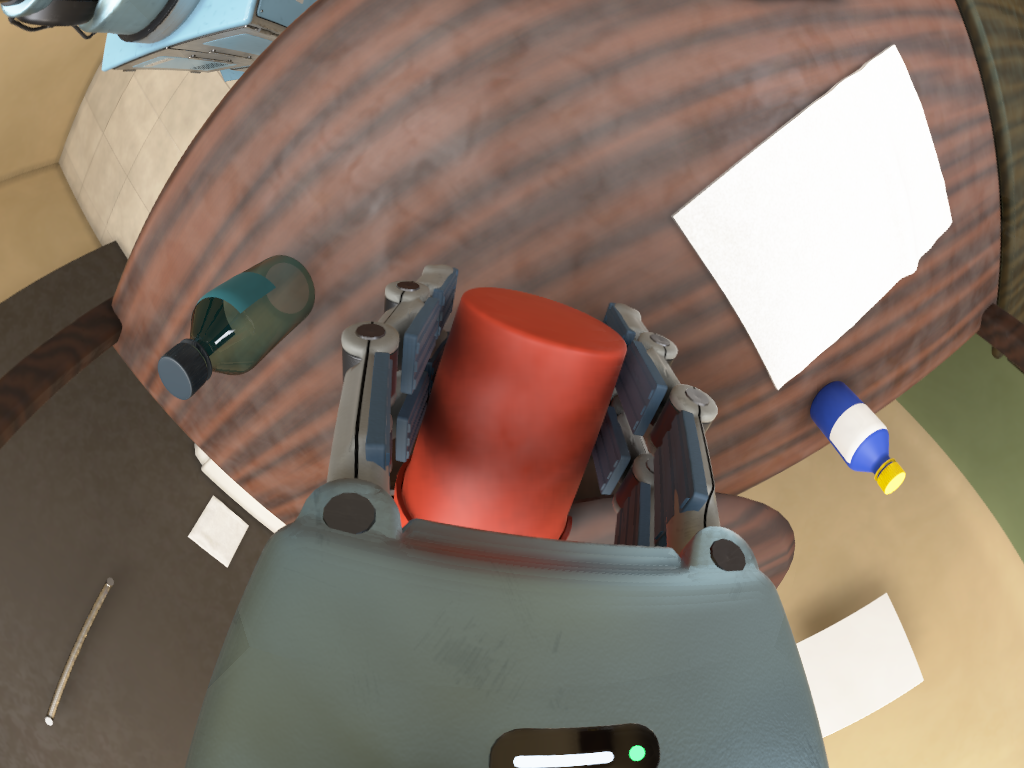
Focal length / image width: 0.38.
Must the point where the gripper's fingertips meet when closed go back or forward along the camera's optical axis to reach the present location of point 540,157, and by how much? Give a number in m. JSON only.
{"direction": "forward", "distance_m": 0.096}

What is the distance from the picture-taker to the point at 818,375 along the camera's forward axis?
336mm

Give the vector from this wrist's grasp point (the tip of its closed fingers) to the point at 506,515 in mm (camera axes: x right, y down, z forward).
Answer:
(-6, 54, -25)

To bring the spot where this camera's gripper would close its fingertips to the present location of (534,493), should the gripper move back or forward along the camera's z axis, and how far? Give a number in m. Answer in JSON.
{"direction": "back", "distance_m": 0.027}

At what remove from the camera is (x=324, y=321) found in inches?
12.51

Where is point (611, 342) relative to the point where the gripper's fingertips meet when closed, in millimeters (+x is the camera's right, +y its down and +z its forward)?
(27, -3, -29)

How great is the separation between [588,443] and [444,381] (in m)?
0.051

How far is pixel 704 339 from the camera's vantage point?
0.320 m

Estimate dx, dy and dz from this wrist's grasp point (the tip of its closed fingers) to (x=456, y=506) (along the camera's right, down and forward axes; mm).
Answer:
(-23, 52, -24)

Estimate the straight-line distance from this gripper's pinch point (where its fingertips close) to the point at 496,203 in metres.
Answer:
0.169

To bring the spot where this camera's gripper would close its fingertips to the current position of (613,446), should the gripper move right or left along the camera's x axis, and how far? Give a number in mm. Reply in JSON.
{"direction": "right", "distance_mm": 30}

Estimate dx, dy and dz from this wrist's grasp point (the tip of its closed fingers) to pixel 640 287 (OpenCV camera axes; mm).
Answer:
(100, -68, 148)

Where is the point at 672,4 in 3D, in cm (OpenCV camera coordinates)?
(11.7, -27.7, 16.8)

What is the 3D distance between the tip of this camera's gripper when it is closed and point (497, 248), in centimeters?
16.4

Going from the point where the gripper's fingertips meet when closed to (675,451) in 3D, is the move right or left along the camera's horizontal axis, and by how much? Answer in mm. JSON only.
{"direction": "right", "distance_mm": 36}

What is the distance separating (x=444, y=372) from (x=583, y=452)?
0.172ft

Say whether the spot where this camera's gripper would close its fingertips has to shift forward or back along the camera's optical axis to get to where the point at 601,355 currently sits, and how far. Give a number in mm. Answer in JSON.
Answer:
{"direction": "back", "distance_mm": 40}

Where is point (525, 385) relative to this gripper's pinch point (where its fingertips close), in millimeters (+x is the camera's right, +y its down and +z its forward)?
(0, 11, -41)

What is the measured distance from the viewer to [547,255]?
11.25 inches

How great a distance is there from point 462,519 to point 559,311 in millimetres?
80
